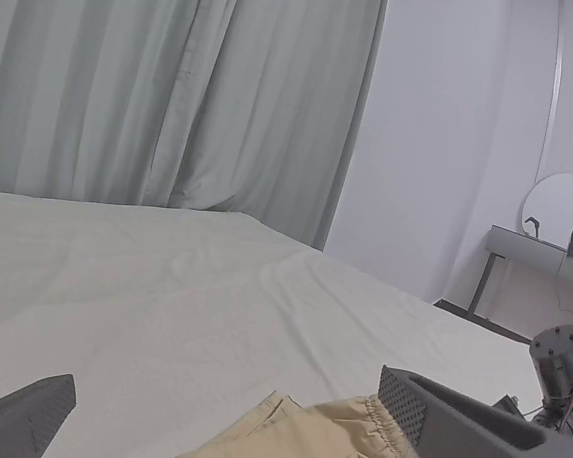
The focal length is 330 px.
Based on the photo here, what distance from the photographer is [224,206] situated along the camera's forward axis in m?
1.593

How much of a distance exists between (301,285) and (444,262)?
5.290 feet

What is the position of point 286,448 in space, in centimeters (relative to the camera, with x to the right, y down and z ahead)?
(0.8, 23.2, 31.3)

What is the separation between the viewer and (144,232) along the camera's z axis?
92.0 centimetres

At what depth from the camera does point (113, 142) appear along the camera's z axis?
106.7cm

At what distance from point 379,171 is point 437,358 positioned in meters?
1.633

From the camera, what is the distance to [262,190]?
1749 mm

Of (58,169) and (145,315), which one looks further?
(58,169)

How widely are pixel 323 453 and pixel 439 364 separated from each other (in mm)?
446

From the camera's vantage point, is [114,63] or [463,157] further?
[463,157]

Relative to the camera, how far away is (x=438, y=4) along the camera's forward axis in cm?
188.9

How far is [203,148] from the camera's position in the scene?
1.359m

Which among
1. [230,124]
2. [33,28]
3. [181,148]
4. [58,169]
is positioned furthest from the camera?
[230,124]

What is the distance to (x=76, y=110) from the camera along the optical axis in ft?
2.947

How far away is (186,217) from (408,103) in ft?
5.377

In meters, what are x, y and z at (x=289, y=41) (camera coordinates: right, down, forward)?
(0.043, -0.919, 1.486)

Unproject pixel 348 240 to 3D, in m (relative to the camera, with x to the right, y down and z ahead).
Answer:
(0.428, 0.082, 2.265)

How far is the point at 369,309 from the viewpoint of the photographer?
34.85 inches

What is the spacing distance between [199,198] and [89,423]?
4.034ft

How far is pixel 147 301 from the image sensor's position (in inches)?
21.43

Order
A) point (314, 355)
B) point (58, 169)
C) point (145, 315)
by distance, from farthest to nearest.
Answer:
point (58, 169)
point (314, 355)
point (145, 315)

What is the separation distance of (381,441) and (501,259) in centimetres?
237.5

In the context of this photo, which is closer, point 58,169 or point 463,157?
point 58,169
